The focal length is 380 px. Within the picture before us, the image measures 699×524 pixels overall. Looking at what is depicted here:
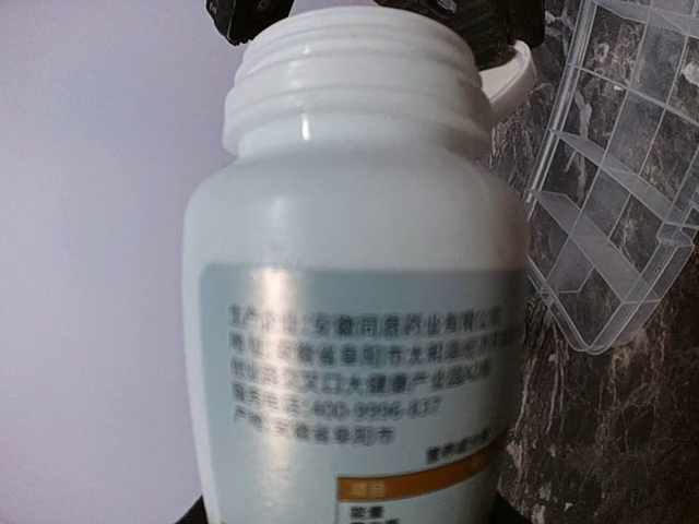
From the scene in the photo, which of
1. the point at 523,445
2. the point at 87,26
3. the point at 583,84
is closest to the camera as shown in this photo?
the point at 583,84

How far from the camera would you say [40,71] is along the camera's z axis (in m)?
0.289

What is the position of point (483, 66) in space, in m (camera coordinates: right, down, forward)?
(0.032, -0.045, 0.073)

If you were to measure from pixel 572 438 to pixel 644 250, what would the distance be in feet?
0.248

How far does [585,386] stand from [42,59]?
53.9 centimetres

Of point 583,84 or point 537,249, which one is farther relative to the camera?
point 537,249

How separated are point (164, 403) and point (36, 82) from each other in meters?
0.404

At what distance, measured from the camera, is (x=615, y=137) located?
0.100 metres

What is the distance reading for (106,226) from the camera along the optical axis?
343 mm

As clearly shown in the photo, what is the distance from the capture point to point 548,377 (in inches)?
5.34

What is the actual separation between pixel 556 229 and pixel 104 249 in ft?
1.312

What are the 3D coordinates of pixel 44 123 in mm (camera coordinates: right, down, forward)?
(-330, -155, 306)

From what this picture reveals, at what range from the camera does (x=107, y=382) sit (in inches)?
14.48

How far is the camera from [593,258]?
0.374ft

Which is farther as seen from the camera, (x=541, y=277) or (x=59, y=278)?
(x=59, y=278)

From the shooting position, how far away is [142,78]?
0.319 meters

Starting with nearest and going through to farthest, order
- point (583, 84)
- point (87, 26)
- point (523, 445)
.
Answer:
1. point (583, 84)
2. point (523, 445)
3. point (87, 26)

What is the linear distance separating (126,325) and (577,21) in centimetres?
44.9

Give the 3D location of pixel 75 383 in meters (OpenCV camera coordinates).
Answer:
(-0.321, 0.146, 0.361)

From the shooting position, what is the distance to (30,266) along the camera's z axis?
0.330m

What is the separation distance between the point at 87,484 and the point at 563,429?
57.6 cm

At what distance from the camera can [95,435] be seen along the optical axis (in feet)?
1.228

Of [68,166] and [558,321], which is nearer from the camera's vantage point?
[558,321]
